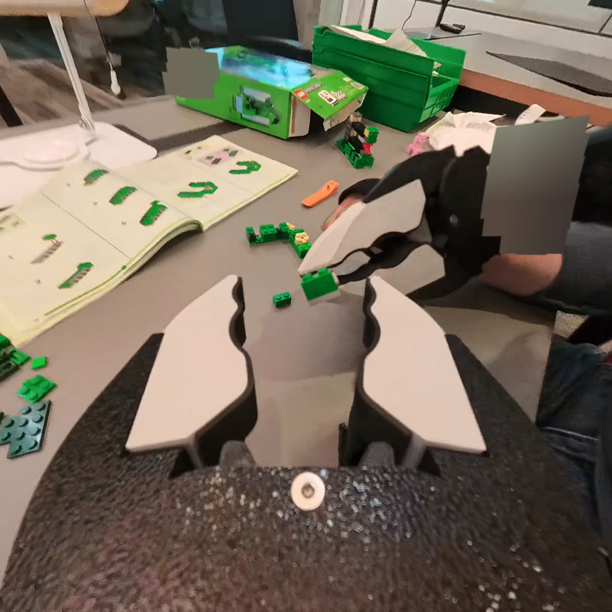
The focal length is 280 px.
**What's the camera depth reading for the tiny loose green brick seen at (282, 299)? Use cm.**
Approx. 26.3 centimeters

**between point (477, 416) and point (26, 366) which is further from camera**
Point (26, 366)

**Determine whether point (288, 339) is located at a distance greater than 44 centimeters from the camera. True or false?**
False

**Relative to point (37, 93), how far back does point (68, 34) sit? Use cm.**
Approx. 44.3 centimeters

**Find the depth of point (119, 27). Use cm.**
Approx. 198.9 centimeters

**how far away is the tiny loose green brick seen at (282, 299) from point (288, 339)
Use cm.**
Approx. 3.9 centimeters

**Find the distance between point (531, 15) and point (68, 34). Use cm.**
Approx. 449.4 centimeters

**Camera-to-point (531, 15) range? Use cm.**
Approx. 266.6 centimeters

